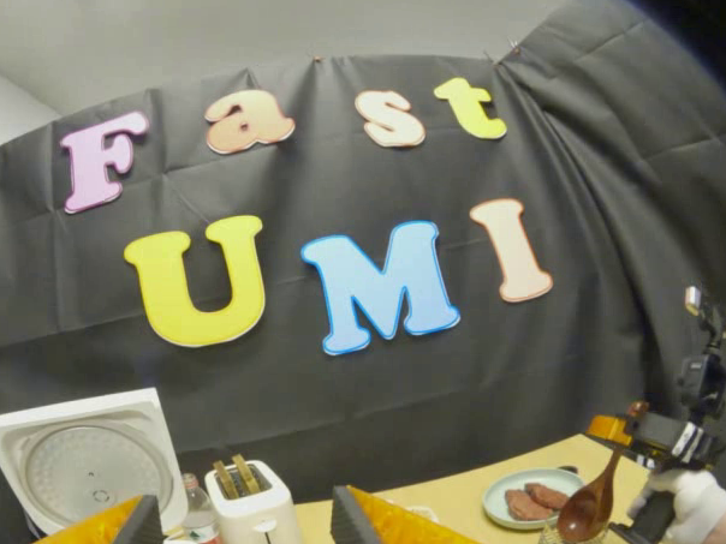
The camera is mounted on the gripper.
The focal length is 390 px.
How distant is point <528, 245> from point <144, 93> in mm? 1326
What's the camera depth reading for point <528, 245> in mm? 1064
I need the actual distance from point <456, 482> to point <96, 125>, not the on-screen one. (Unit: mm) 1541
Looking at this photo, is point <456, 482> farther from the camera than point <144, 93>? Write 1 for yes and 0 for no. 0
